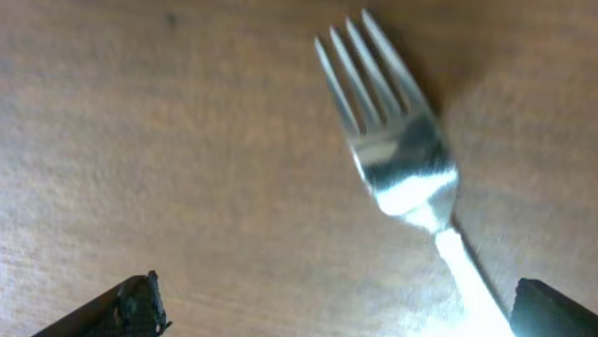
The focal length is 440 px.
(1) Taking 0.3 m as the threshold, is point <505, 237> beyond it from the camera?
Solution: No.
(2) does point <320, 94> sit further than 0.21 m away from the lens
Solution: No.
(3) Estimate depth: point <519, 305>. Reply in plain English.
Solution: In camera coordinates, point <519, 305> has a depth of 0.091 m.
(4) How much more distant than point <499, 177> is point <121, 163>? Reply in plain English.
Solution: From the viewpoint, point <121, 163> is farther than point <499, 177> by approximately 0.022 m.
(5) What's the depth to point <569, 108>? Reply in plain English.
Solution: The distance between the lens and point <569, 108> is 0.127 m.
